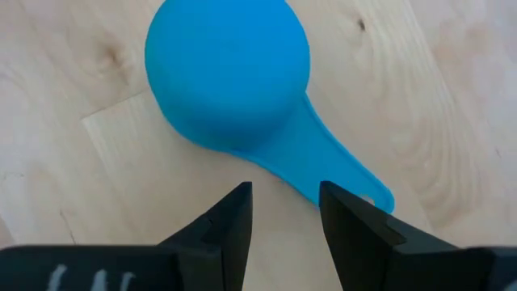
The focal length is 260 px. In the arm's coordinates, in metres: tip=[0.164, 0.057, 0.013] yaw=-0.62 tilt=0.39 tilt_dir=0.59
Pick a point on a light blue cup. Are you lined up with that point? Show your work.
Light blue cup: at (230, 81)
Going straight down, the gripper lands at: (275, 184)
Offset right in the image: about -0.023 m
Offset up in the image: about 0.040 m
Image right, in the arm's axes = (cos(yaw), sin(yaw)) = (cos(-0.62), sin(-0.62)) = (0.814, -0.581)
Image up, in the arm's axes = (-sin(yaw), cos(yaw)) = (0.581, 0.814)
Move = offset right * image right + offset up * image up = -0.023 * (0.814, -0.581) + 0.040 * (0.581, 0.814) = (0.005, 0.046) m
Target = tip + move = (0.164, 0.057) + (0.005, 0.046) = (0.169, 0.103) m
Distance to move = sqrt(0.005^2 + 0.046^2) = 0.046 m
Lined up (within 0.02 m)? 0.046 >= 0.02, so no
